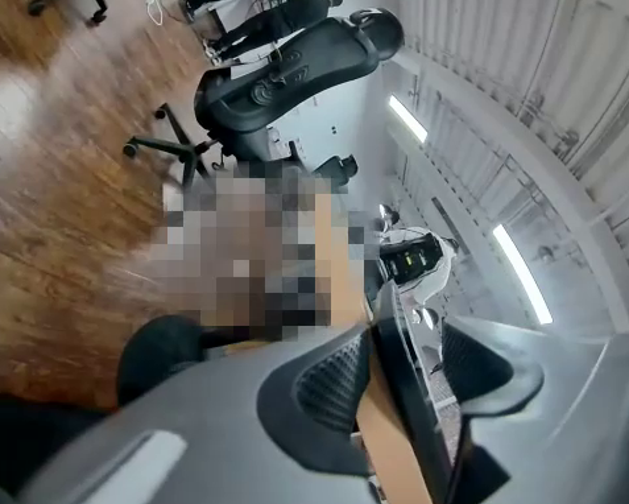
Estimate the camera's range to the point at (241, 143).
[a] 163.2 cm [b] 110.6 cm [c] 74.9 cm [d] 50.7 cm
c
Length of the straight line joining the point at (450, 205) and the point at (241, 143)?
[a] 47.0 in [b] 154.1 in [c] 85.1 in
b
